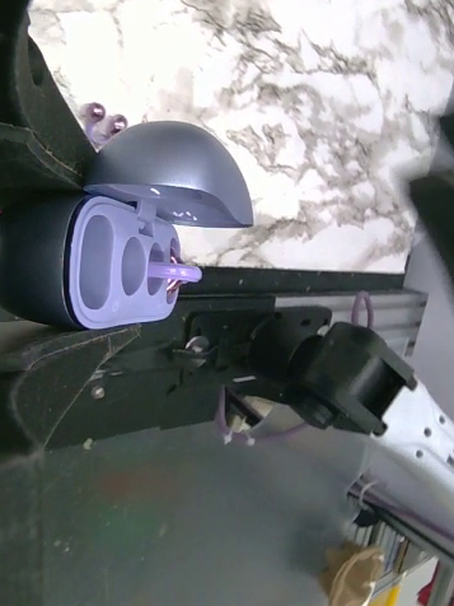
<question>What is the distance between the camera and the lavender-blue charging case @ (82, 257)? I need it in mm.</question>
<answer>98</answer>
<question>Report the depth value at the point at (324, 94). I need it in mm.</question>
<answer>474</answer>
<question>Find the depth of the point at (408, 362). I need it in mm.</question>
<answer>723</answer>
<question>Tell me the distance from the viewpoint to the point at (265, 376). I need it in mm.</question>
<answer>490</answer>
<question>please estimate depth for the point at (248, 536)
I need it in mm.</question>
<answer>610</answer>
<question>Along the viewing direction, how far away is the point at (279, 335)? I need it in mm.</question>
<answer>476</answer>
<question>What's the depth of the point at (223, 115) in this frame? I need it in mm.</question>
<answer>405</answer>
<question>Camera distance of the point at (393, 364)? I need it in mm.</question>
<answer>401</answer>
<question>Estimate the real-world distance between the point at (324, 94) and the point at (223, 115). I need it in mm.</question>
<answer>126</answer>
